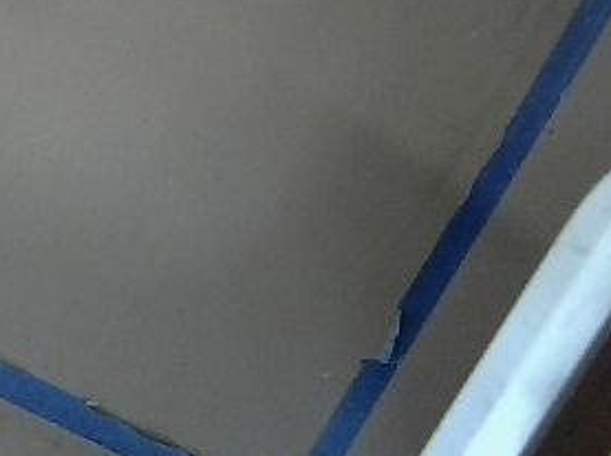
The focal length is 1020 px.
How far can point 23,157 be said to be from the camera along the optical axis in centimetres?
27.0

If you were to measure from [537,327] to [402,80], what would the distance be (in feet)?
0.47

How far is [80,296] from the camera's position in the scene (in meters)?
0.28

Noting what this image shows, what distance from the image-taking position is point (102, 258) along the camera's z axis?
0.925 ft

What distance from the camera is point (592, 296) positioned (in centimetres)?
15.3

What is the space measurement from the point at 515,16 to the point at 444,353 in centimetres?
10.0

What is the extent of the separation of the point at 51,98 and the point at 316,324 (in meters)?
0.10

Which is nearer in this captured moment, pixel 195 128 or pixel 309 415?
pixel 195 128

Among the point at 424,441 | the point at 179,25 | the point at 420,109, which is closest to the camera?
the point at 179,25

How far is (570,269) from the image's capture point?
15.4 centimetres

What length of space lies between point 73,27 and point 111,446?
0.12m

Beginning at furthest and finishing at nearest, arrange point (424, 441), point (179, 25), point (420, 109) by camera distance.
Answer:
point (424, 441) → point (420, 109) → point (179, 25)

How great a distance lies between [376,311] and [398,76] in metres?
0.07

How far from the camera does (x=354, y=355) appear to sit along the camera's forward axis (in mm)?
305

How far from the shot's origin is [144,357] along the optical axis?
0.958 ft

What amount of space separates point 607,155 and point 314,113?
0.09 metres

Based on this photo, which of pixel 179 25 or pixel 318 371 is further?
pixel 318 371

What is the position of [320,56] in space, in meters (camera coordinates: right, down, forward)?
(0.004, -0.047, 0.280)

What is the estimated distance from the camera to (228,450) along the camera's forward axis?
11.99 inches

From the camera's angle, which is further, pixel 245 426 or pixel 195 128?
pixel 245 426

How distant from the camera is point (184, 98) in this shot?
10.83 inches

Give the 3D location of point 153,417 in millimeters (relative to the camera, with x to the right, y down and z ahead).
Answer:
(-44, 54, 297)

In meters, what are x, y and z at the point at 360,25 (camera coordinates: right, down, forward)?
(0.015, -0.056, 0.280)
